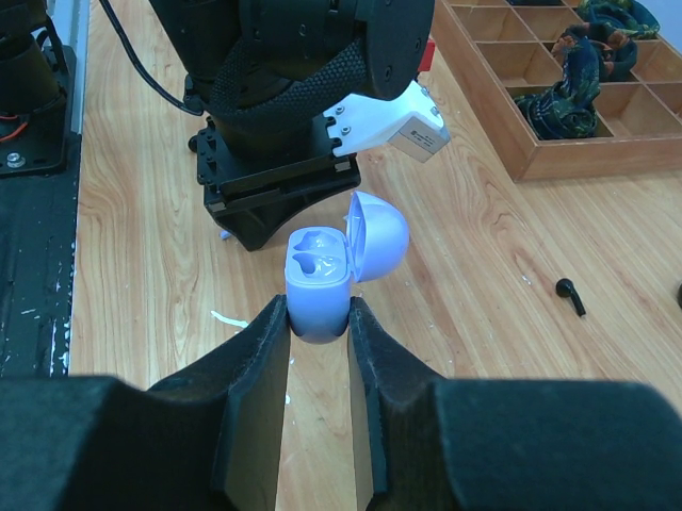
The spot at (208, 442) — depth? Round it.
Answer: Its depth is about 5 cm.
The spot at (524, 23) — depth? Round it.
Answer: Its depth is about 50 cm.
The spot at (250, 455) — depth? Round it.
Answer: Its depth is about 8 cm.
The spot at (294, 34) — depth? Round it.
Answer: Its depth is about 15 cm.
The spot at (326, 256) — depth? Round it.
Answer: Its depth is about 13 cm.
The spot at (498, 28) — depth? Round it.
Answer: Its depth is about 54 cm.
